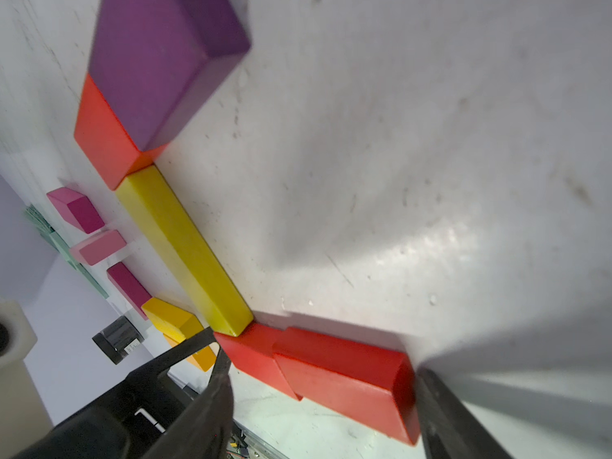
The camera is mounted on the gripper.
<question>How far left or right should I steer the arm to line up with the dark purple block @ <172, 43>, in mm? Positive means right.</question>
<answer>-34</answer>
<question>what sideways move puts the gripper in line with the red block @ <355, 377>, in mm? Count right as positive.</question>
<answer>11</answer>
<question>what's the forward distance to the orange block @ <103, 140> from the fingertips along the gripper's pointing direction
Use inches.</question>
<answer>2.1</answer>
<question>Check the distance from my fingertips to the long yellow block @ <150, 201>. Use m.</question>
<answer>0.106</answer>
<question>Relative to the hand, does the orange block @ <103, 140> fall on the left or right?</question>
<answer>left</answer>
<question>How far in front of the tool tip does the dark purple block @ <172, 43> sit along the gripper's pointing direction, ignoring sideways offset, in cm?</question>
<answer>1.0</answer>
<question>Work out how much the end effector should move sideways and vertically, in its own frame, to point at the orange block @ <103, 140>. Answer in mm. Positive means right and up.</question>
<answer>-90, 69</answer>
